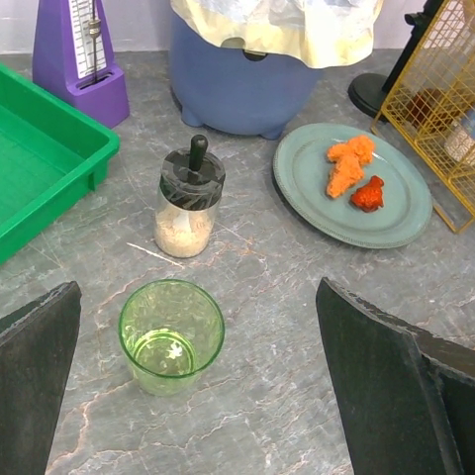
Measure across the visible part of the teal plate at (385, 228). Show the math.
Real span ≈ 21.7 cm
Edge pixels: (277, 148), (427, 222)
Span in pixels = √((427 - 277)² + (222 - 148)²) = 167 px
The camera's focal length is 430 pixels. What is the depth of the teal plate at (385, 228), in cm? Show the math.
Distance = focal length · real span / span in pixels = 430 · 21.7 / 167 = 55.9 cm
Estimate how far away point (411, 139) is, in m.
0.618
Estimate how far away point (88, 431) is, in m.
0.361
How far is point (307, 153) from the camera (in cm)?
59.5
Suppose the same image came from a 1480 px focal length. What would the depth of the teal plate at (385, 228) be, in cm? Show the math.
Distance = focal length · real span / span in pixels = 1480 · 21.7 / 167 = 192.3 cm
